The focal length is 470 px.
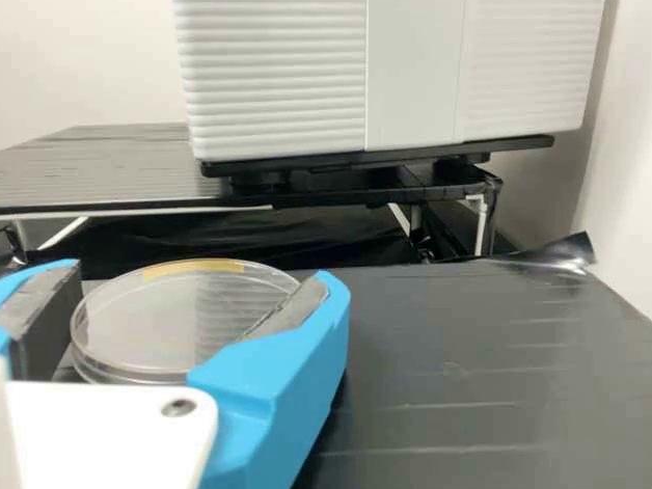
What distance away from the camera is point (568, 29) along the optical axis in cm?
34.3

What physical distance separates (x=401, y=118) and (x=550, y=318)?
201 mm

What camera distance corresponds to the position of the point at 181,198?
41.1 cm

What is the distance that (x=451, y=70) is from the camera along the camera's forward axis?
0.338 metres

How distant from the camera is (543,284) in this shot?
220 millimetres

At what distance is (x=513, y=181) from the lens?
51.3 centimetres

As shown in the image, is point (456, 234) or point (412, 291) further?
point (456, 234)

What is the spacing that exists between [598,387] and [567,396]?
12 millimetres

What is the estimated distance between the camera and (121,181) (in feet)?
1.570

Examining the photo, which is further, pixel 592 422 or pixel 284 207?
pixel 284 207

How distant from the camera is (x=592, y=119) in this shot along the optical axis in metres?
0.386

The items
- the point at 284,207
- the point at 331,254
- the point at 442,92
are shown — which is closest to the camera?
the point at 442,92

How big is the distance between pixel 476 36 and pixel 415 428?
11.54 inches

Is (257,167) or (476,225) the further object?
(476,225)

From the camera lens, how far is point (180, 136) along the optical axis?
2.373 ft

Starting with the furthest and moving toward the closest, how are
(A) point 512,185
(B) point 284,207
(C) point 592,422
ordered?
1. (A) point 512,185
2. (B) point 284,207
3. (C) point 592,422

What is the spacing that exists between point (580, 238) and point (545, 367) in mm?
101

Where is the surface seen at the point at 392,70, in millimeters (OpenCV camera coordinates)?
(47, -123, 331)

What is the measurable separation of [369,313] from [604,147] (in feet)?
0.985

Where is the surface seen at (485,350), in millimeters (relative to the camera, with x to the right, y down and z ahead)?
(58, 38, 170)

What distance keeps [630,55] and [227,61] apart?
290mm

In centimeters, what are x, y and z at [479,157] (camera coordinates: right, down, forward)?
(14.6, -8.3, 44.8)

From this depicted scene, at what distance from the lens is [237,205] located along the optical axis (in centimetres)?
41.1
